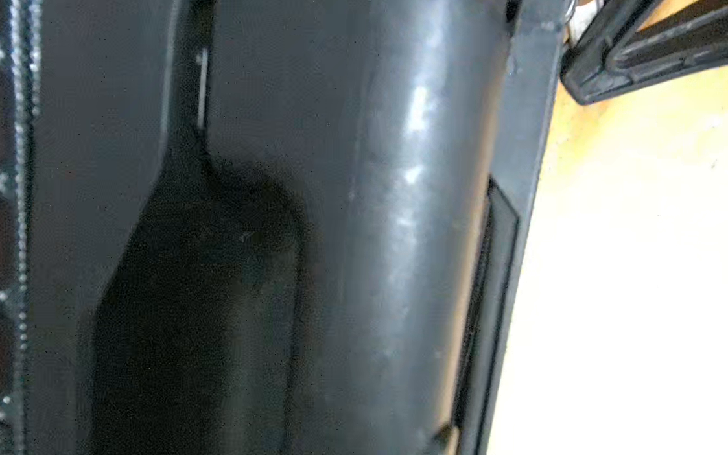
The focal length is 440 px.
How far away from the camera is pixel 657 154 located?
0.746 ft

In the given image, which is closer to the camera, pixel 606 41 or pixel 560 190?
pixel 606 41

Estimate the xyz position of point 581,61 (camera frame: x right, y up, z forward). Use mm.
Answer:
(69, 49, 153)

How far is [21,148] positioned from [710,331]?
0.27 metres

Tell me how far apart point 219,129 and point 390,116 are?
0.082 ft

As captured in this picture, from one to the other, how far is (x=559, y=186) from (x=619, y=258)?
0.04 metres

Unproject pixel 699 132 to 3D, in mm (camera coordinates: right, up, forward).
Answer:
(156, 40, 223)

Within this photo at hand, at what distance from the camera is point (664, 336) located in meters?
0.22

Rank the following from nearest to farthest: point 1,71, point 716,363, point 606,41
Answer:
1. point 1,71
2. point 606,41
3. point 716,363

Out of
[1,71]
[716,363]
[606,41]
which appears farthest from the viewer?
[716,363]

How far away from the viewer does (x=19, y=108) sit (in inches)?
2.30

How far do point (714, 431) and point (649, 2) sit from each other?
0.19 metres

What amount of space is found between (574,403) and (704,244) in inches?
3.69

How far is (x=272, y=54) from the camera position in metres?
0.06

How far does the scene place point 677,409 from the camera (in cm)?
21.9

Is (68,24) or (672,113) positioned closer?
(68,24)

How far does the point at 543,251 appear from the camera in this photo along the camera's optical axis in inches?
9.38

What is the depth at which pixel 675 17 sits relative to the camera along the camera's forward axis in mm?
143

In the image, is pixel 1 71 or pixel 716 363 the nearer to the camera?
pixel 1 71

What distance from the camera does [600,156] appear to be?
234mm

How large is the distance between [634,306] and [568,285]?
31 millimetres

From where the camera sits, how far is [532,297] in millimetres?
238

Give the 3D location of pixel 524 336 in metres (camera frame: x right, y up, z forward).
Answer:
(0.086, -0.056, 0.238)
